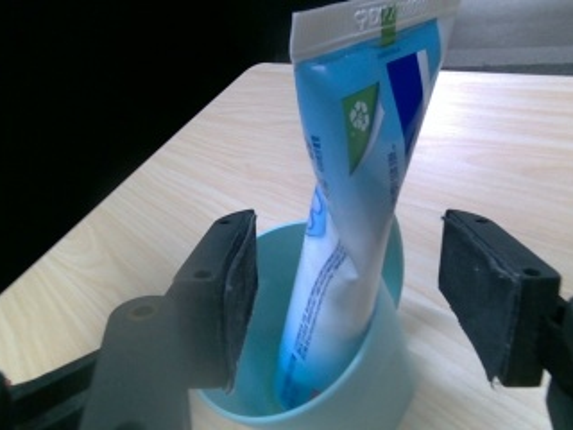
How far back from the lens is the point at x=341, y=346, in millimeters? ~134 mm.
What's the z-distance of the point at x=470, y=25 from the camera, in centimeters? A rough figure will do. ~160 cm.
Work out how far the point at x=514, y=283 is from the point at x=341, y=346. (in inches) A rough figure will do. ~3 in.
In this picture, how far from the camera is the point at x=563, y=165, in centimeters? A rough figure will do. ~25 cm.
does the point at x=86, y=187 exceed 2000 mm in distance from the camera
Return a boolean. False
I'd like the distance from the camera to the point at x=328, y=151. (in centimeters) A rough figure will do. ~9 cm.
